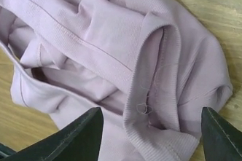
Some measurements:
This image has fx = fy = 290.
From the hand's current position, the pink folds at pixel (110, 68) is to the left.
